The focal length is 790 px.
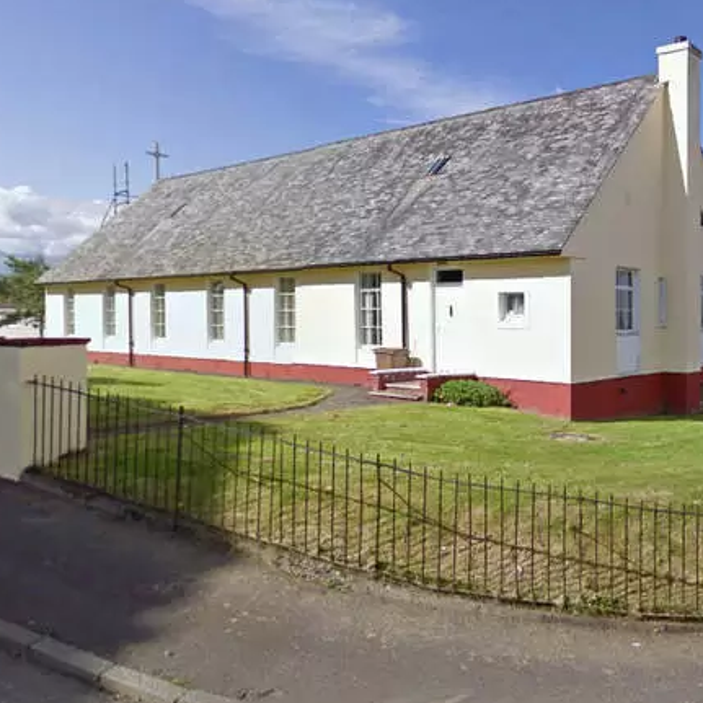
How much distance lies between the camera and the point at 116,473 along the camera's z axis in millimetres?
10919

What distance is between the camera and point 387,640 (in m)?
6.97

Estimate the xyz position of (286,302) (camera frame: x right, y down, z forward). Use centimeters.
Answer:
(-196, -156, 2474)

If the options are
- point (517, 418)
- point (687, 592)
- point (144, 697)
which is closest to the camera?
point (144, 697)

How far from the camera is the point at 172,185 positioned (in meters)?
36.8

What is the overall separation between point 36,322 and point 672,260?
36.9 m

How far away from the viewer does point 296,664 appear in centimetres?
655

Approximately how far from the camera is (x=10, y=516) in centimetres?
998

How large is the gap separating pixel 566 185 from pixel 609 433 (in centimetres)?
641

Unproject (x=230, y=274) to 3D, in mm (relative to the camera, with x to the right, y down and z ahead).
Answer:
(-3827, -2523, 25869)

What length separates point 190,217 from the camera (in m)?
32.0

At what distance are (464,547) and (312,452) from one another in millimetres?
4000

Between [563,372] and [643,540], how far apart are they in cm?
920

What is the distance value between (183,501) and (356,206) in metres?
16.2

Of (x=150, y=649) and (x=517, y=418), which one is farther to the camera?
(x=517, y=418)

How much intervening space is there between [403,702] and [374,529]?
306 cm

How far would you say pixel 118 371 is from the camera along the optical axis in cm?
2761

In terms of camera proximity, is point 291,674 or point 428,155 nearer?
point 291,674

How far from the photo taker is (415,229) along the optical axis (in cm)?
2130

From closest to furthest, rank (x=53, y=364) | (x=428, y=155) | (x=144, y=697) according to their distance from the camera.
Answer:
(x=144, y=697), (x=53, y=364), (x=428, y=155)

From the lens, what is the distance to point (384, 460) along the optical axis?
11219mm

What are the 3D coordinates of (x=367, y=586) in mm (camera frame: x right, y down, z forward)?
(182, 2267, 7994)

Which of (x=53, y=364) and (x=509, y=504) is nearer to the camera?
(x=509, y=504)
